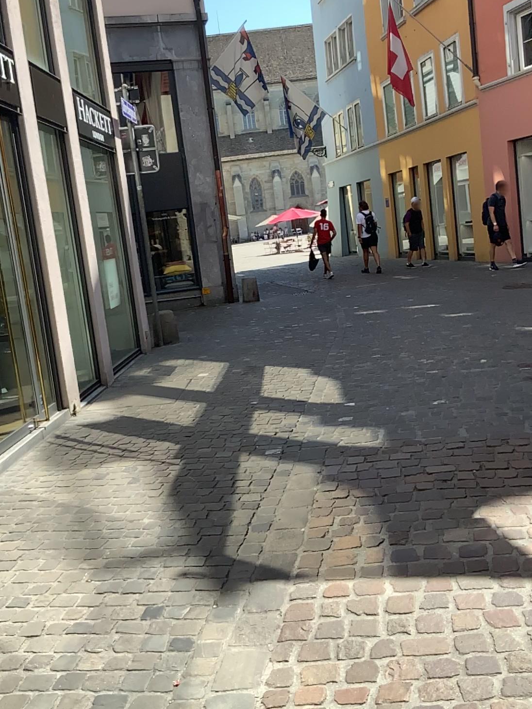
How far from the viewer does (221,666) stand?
2.43 m

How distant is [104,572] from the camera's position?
3.18 meters

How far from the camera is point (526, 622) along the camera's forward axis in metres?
2.39

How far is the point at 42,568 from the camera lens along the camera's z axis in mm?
3259

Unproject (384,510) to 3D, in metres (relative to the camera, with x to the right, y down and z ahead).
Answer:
(0.52, 0.68, 3.43)

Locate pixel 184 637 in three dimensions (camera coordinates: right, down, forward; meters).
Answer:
(-0.27, 0.93, 2.62)

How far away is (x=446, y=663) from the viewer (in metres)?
2.26

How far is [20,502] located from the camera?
413 cm

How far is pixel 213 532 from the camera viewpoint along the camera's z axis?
3482 millimetres

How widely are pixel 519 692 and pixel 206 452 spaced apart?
9.23ft

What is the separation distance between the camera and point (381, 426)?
15.6 ft

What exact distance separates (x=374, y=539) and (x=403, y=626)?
67cm

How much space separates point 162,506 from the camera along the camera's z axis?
3.86m

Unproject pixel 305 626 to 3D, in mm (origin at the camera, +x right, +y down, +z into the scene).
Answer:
(127, 890, 2588)
